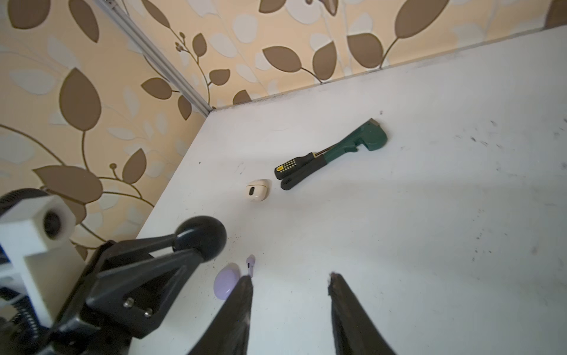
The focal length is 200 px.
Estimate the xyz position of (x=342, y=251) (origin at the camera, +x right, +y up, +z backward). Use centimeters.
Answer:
(8.1, -11.6, -30.9)

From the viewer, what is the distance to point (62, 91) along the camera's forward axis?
510 mm

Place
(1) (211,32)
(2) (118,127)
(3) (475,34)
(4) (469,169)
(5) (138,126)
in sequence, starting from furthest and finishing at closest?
(5) (138,126), (2) (118,127), (1) (211,32), (3) (475,34), (4) (469,169)

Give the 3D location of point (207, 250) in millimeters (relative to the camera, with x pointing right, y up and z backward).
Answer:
(-81, -72, -194)

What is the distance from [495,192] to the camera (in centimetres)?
26.1

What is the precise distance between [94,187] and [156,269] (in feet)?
1.928

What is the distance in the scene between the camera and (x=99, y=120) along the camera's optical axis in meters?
0.570

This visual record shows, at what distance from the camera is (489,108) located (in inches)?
12.62

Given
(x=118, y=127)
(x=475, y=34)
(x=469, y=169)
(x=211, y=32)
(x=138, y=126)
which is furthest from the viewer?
(x=138, y=126)

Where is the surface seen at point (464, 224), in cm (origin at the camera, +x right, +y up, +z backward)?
(22.6, -6.5, -25.9)

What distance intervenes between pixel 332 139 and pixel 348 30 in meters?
0.246

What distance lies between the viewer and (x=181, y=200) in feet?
1.902

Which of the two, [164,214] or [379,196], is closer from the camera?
[379,196]

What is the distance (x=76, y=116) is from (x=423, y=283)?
834mm

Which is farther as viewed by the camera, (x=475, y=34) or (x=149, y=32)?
(x=149, y=32)

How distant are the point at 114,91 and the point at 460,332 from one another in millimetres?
899

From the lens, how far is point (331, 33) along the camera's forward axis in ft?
1.569

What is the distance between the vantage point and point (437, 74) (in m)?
0.401

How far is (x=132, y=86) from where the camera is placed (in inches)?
25.09

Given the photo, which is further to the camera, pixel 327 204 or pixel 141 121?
pixel 141 121

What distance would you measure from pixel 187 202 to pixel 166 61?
1.593 feet

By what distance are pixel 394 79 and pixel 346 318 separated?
49.6 cm

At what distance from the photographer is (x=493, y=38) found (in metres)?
0.397
